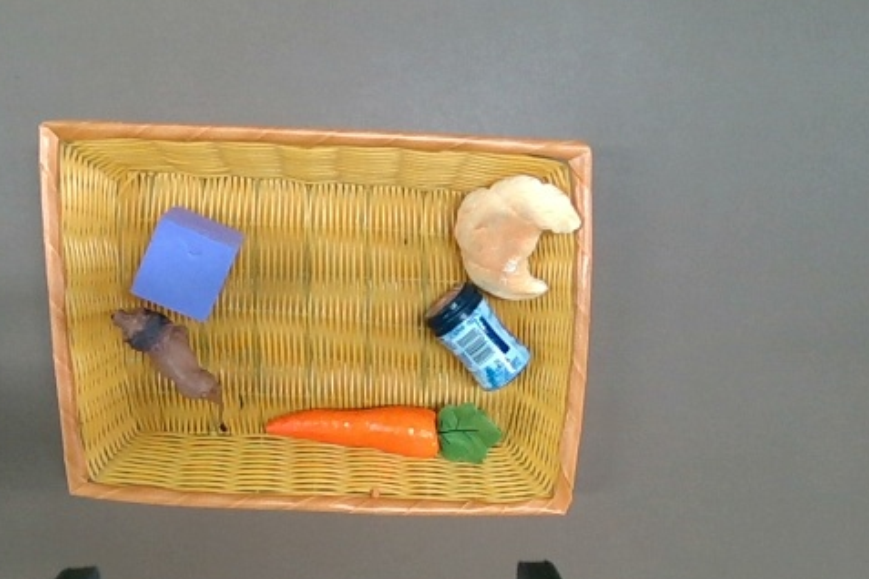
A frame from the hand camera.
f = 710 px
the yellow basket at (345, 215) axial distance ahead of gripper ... 41.3 cm
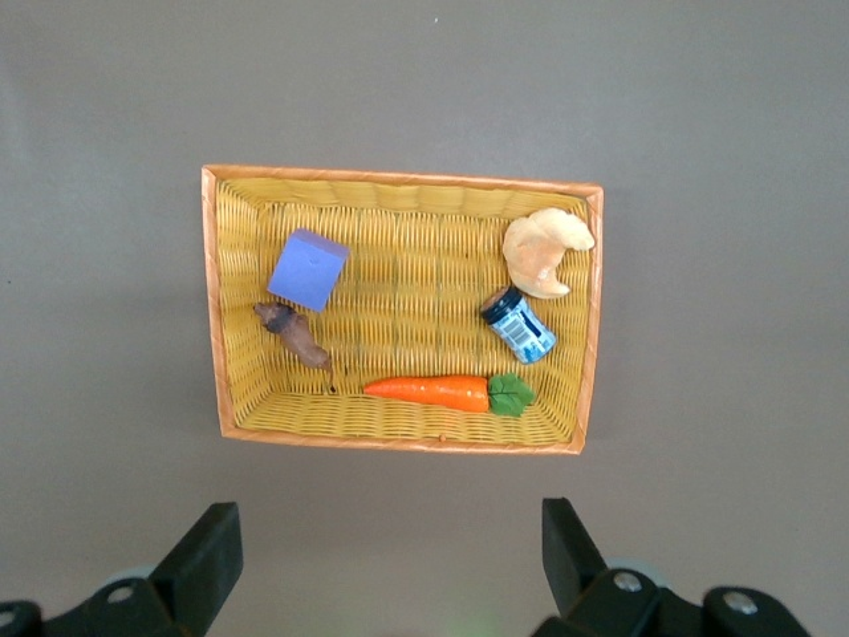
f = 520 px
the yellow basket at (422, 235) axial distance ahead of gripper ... 41.4 cm
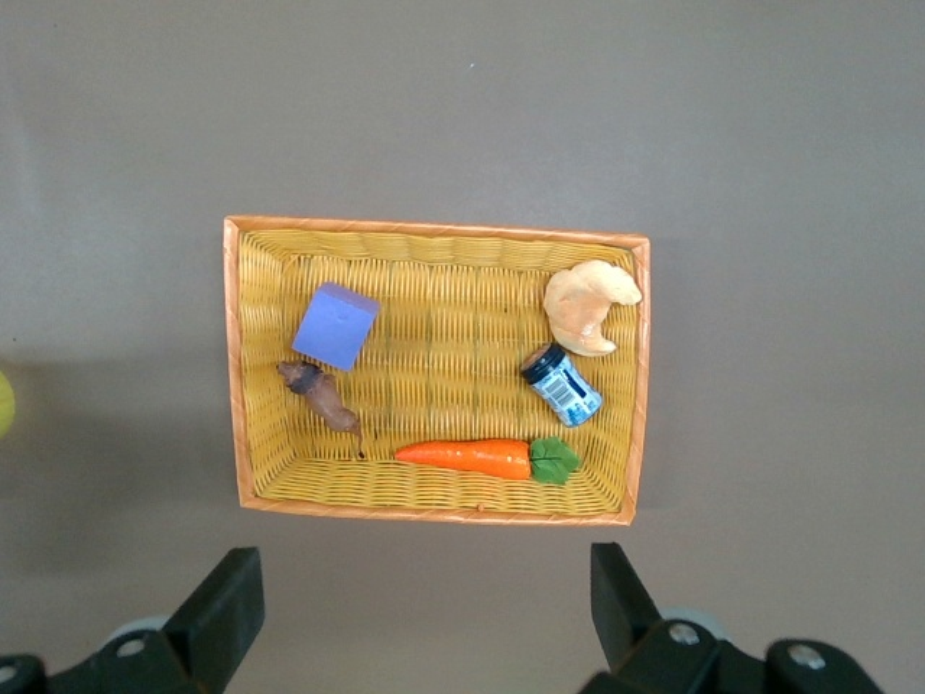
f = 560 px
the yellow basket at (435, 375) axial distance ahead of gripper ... 42.9 cm
